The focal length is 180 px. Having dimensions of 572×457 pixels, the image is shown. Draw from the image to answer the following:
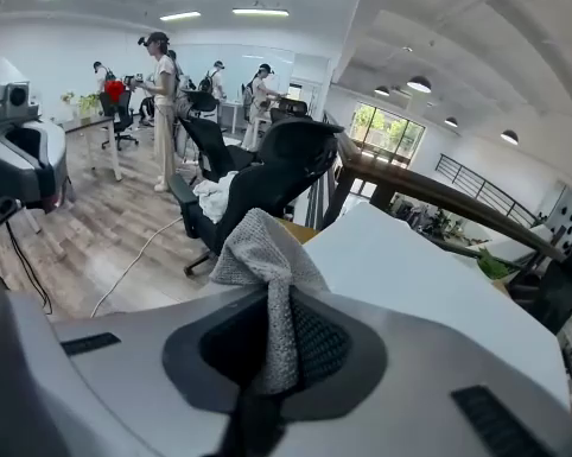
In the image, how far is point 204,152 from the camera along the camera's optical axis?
1.336 metres

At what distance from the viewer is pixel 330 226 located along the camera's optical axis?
0.203m

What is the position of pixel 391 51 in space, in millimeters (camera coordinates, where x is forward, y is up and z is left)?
(2748, 4140, -2625)

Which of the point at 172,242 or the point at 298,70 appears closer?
the point at 172,242

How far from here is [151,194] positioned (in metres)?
1.704

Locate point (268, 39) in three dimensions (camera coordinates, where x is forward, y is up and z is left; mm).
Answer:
(2863, 4387, 391)

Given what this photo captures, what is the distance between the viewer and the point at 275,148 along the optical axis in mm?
481

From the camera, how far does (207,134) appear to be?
3.737 ft

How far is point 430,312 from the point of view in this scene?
0.138 m

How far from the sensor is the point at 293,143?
18.87 inches

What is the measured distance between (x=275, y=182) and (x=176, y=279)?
3.460ft

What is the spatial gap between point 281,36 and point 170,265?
4994mm

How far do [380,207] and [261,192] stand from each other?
0.437 m

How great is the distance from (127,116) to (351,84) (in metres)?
6.004

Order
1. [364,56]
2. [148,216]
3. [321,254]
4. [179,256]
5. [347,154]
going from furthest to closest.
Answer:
[364,56] > [148,216] > [179,256] > [347,154] > [321,254]

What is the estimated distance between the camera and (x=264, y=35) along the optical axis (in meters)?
2.773

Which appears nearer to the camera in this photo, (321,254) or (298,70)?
(321,254)

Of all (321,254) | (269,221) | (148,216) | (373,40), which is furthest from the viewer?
(373,40)

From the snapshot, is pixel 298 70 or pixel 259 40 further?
pixel 298 70

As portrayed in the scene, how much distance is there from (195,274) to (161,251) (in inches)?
14.03

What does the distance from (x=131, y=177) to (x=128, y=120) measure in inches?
55.00

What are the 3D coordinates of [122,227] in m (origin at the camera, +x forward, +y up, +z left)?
(1.281, -0.042, 1.438)

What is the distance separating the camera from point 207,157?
4.493 feet
